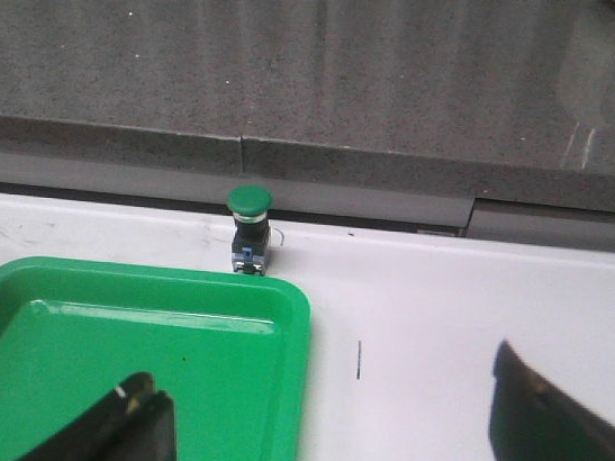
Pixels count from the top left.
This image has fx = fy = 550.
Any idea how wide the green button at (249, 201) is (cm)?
About 3.7 centimetres

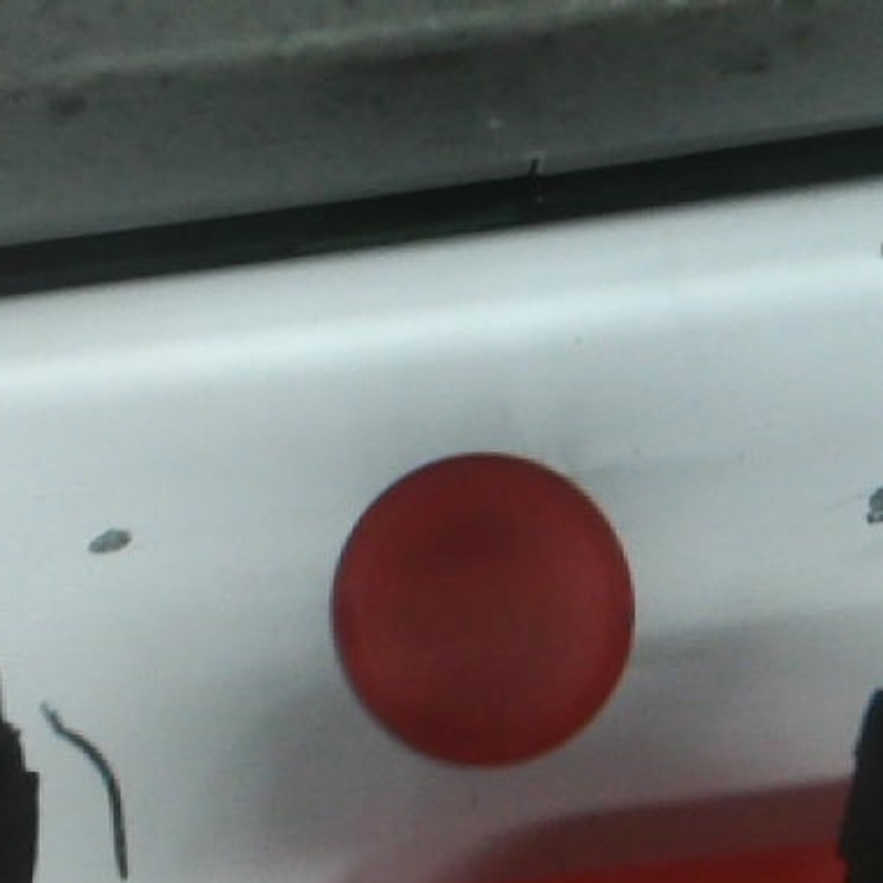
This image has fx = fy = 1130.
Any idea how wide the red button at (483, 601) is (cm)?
About 3.8 centimetres

